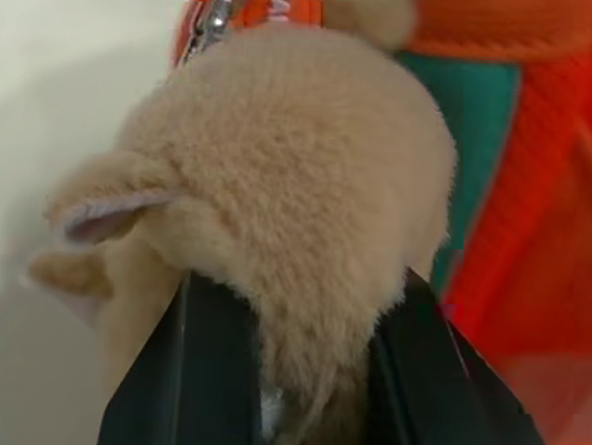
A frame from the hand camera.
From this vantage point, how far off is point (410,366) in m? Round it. 0.07 m
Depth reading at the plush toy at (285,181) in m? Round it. 0.07 m
